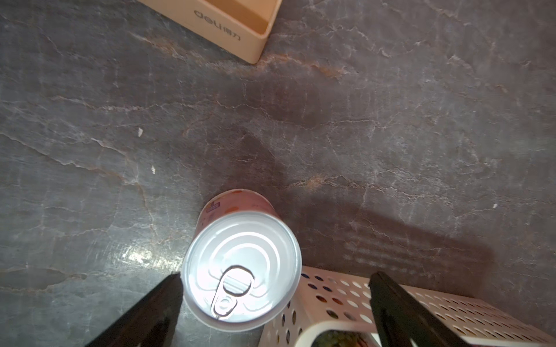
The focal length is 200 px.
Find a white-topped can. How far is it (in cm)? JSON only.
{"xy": [242, 262], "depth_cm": 12.4}
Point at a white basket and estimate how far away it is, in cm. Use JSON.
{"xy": [481, 324], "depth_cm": 19.0}
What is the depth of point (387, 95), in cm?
20.5
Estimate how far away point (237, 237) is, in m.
0.12
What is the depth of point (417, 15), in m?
0.20
